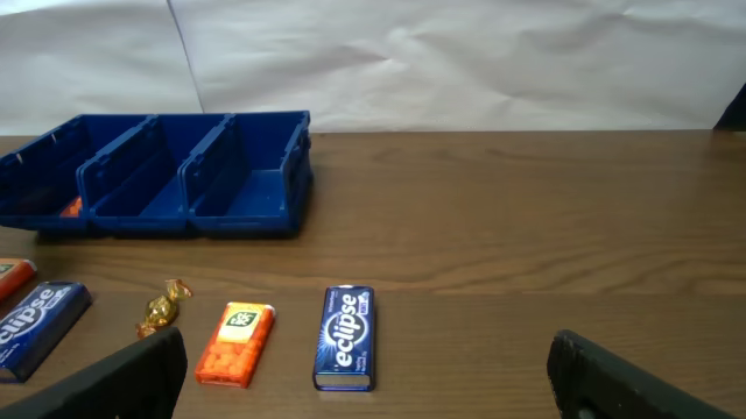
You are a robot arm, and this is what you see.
Query: To place a cup beside the blue pack at (343, 367) on the side away from the orange pack at (229, 360), should it go right or left of the blue pack at (343, 367) in the image? Return JSON.
Result: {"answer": "right"}
Query: If a laser pointer's dot moved from the blue pack at (343, 367) to the orange pack at (229, 360) on a screen displaying this picture, would it travel right or left? Return JSON.
Result: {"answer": "left"}
Query: Rotate the picture 90 degrees clockwise: which edge, bottom or top, is the gold candy at (161, 309) now closer to? Return JSON.
Result: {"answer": "top"}
Query: If the image were flipped top to bottom before planning, on which side, left or right, would the gold candy at (161, 309) appear? Return JSON.
Result: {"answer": "left"}
